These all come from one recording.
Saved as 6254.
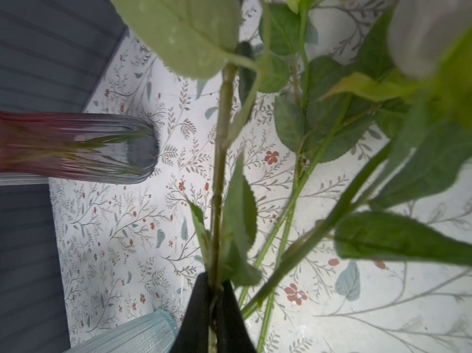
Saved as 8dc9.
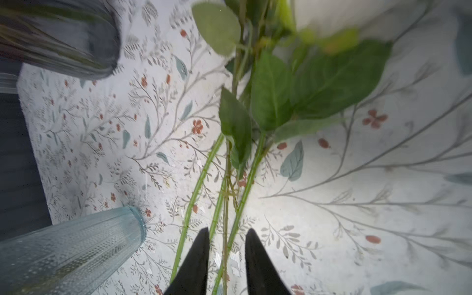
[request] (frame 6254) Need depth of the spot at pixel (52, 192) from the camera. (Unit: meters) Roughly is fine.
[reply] 0.62 m.
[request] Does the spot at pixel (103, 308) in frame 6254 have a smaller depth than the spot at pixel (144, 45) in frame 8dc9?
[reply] No.
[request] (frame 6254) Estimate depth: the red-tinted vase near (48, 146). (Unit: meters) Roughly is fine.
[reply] 0.19 m.
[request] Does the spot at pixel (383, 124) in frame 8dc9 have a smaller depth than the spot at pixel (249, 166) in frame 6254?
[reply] Yes.
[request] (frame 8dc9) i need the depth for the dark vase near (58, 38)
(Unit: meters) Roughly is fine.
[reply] 0.19 m.
